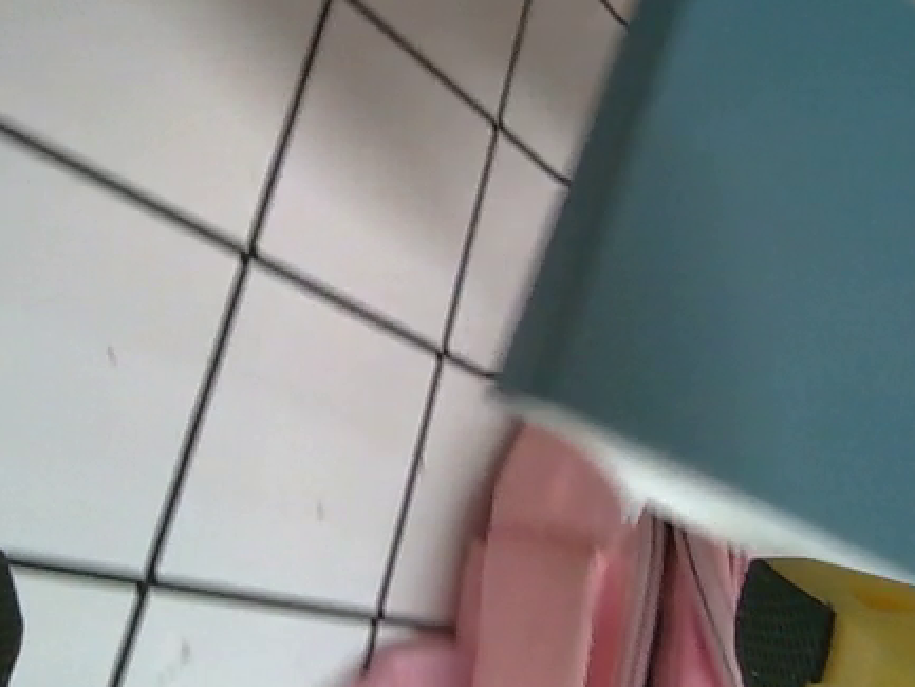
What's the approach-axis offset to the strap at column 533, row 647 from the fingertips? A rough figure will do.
0.13 metres.
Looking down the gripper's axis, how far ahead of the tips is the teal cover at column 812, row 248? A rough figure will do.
0.05 metres.
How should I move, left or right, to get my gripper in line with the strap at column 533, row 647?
Right.
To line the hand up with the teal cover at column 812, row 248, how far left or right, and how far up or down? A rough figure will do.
Right: 0.07 metres; up: 0.02 metres.
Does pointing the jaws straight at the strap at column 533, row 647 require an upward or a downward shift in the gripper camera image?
Down.
